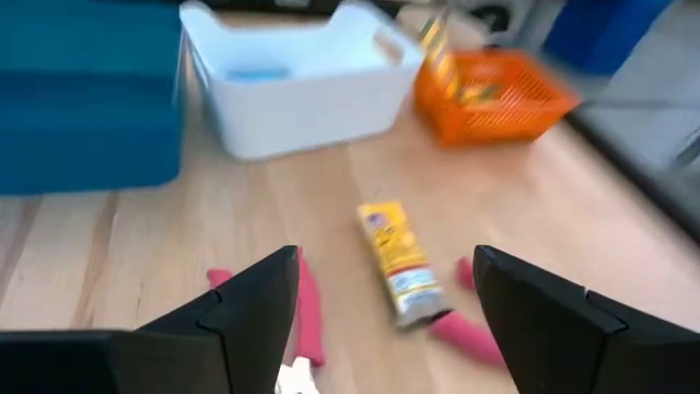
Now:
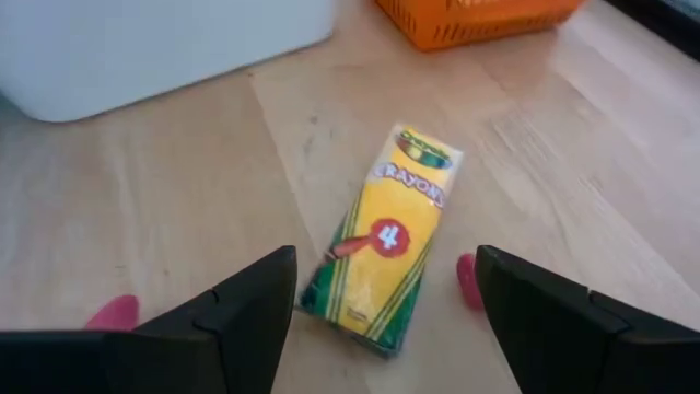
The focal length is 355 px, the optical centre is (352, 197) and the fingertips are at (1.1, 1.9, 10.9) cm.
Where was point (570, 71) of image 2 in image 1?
[535, 171]
